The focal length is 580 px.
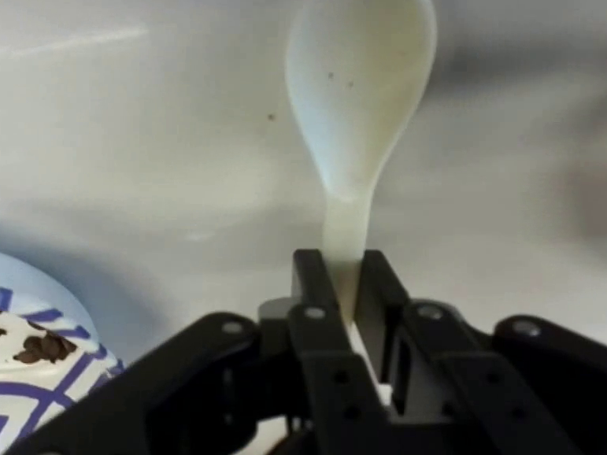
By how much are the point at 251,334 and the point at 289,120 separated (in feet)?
0.242

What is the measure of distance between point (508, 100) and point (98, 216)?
0.436ft

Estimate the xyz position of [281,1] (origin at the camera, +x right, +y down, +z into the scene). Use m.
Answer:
(-0.006, -0.055, 0.141)

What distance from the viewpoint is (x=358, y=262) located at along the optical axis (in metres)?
0.168

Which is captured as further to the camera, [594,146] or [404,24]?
[594,146]

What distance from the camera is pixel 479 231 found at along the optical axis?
8.46 inches

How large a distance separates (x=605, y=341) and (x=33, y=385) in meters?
0.265

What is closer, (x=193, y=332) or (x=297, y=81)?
(x=193, y=332)

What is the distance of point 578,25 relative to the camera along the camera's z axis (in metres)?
0.155

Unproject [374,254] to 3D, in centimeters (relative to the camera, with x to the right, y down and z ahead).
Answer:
(1.9, 0.8, 16.4)

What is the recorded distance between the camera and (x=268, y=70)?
155 millimetres

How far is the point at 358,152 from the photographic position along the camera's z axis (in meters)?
0.164

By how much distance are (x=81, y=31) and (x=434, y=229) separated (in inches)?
5.28

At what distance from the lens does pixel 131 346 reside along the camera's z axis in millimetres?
259

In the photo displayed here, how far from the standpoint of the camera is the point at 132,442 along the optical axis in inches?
3.38

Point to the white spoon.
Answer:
(362, 63)

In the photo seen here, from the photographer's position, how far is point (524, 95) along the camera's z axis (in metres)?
0.171

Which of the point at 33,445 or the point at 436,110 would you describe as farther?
the point at 436,110
